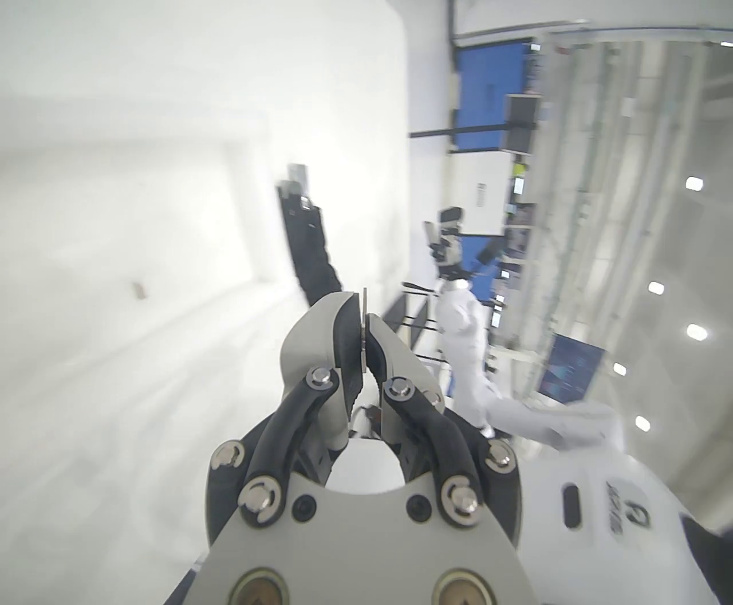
The 3D distance between pixel [644, 210] and pixel [642, 472] comes to 194.1 inches.
Looking through the camera, pixel [362, 121] is about 18.3 inches away.
The distance from the camera to pixel [528, 487] comes out to 16.8 inches.
Along the camera's viewing axis, pixel [652, 311] is 140.9 inches out.
